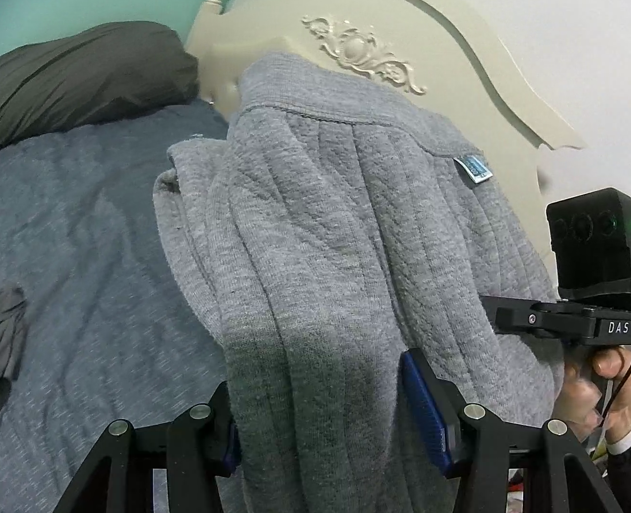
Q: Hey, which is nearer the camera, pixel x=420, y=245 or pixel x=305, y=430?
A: pixel x=305, y=430
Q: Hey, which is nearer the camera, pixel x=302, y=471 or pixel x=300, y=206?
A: pixel x=302, y=471
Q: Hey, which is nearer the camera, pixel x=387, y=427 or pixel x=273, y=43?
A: pixel x=387, y=427
